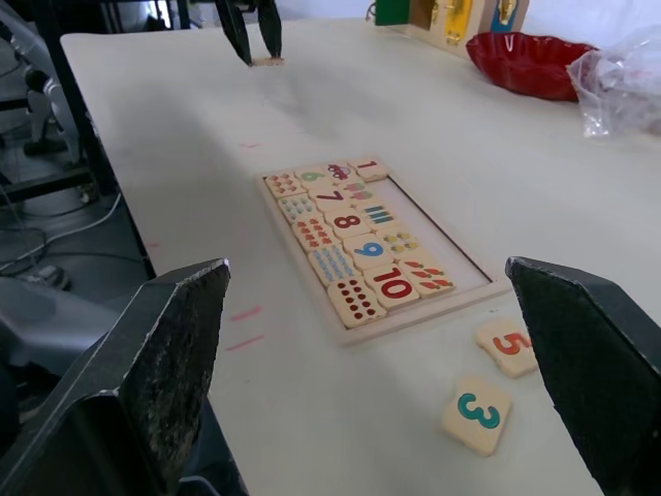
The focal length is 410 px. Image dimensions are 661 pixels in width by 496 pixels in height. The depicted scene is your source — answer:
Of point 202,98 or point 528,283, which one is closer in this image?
point 528,283

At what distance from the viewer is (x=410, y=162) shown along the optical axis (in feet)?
1.33

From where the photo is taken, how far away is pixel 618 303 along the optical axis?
0.227 ft

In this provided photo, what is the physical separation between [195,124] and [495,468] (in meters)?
0.42

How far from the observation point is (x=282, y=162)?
394mm

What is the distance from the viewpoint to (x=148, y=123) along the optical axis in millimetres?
449

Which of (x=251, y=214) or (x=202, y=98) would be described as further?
(x=202, y=98)

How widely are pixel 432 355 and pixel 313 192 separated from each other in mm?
176

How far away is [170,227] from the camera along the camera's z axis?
1.021 feet

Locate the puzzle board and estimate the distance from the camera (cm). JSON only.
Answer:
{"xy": [423, 313], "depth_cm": 25.5}

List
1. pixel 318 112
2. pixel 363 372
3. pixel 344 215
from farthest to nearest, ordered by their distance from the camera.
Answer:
pixel 318 112, pixel 344 215, pixel 363 372

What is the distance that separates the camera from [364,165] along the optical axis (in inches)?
15.30

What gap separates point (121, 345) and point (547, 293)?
81 mm

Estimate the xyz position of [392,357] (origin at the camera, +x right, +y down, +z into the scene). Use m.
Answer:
(0.037, 0.064, 0.230)

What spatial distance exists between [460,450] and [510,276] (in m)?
0.13

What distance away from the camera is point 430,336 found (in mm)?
242

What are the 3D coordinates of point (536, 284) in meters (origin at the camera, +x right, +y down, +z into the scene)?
(0.046, 0.009, 0.088)

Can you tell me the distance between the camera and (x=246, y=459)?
0.18m
